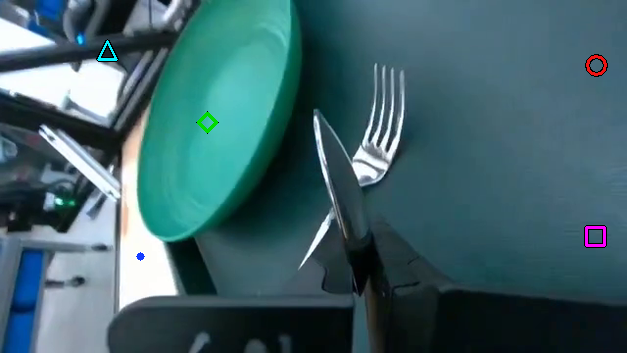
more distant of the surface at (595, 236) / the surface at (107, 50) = the surface at (107, 50)
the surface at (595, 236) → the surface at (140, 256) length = 44.2cm
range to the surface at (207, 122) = 35.6cm
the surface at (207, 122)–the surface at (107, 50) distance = 27.8cm
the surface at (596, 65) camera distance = 13.3cm
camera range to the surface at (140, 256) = 40.3cm
